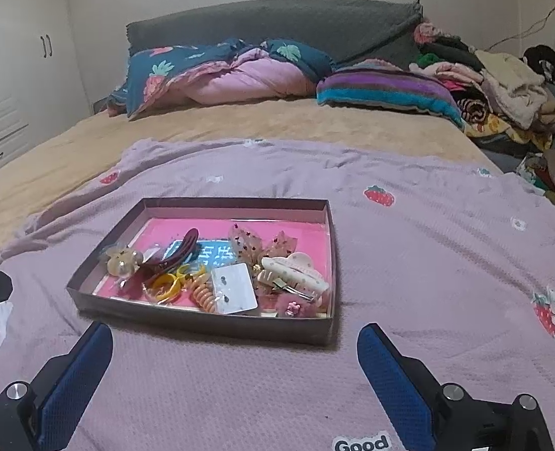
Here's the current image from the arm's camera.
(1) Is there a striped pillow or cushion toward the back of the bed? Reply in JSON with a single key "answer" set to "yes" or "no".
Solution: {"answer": "yes"}
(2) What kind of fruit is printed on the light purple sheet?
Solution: strawberries
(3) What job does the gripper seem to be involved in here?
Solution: sorting or picking up small accessories
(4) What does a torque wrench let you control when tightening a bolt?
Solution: how much turning force is applied
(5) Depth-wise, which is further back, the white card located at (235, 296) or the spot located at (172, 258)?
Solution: the spot located at (172, 258)
